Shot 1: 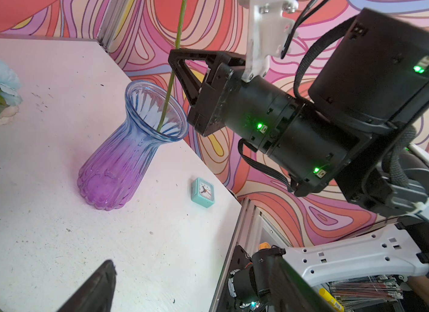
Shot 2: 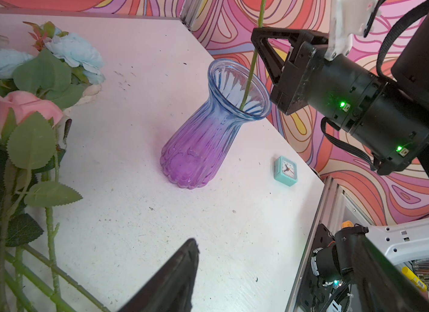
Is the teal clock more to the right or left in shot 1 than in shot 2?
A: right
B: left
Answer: B
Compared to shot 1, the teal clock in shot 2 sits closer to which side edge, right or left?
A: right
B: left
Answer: A
